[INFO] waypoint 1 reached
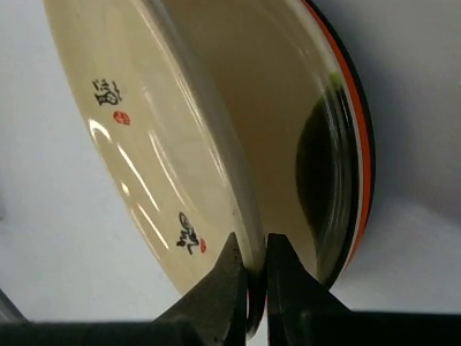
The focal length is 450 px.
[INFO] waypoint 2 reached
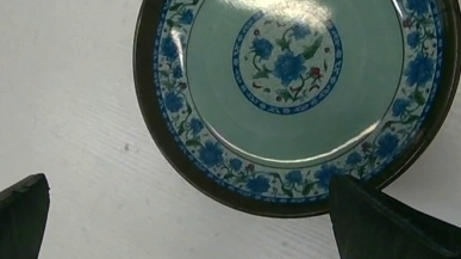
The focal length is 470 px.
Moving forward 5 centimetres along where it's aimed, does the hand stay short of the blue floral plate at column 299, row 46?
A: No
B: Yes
B
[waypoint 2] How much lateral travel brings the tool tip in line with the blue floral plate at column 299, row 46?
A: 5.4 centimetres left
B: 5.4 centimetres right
B
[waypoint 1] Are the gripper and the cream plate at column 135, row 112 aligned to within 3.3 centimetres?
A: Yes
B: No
B
